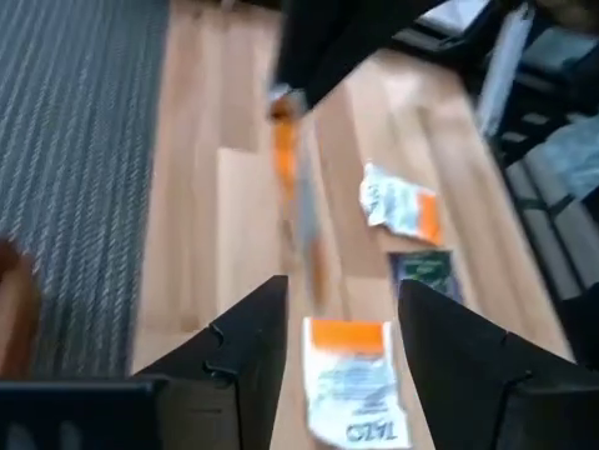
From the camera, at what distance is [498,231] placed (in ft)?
1.29

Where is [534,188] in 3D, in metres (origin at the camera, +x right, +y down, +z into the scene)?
(1.280, -0.201, 2.136)

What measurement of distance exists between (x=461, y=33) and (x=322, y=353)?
17.52 inches

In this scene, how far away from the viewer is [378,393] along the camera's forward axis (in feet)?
0.84

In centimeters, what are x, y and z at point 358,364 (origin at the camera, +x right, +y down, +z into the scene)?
(3.9, 9.1, 26.2)

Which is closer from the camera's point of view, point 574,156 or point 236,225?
point 236,225

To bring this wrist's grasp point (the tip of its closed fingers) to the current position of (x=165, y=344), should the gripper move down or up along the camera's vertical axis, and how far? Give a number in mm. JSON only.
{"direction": "down", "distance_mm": 47}

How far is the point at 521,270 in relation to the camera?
0.38 meters

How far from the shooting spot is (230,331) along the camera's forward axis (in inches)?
2.86

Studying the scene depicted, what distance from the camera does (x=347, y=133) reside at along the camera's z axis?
1.247 feet

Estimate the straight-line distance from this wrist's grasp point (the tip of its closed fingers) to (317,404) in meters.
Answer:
0.16

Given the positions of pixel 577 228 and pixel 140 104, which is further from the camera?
pixel 577 228

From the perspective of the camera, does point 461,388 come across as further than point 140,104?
No

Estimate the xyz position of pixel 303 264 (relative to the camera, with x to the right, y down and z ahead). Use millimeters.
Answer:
(3, 28, 290)

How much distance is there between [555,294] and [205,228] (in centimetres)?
33.7

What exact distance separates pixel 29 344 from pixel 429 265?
273 millimetres

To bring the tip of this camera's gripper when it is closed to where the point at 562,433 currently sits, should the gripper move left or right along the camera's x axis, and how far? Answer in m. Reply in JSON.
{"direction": "right", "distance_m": 0.017}

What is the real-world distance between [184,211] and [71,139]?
3.38 inches

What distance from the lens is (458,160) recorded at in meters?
0.43

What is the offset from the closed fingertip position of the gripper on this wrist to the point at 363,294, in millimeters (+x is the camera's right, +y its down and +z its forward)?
(33, 31, 187)

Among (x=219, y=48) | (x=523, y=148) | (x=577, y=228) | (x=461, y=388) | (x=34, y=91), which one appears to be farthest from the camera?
(x=577, y=228)

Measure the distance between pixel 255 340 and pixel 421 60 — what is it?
1.705ft

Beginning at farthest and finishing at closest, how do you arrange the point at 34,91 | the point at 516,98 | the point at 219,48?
the point at 516,98 → the point at 219,48 → the point at 34,91

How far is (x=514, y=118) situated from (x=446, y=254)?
36.8 cm

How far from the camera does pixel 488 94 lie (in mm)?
475

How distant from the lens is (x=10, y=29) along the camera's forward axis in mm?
294

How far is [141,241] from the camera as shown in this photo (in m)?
0.25
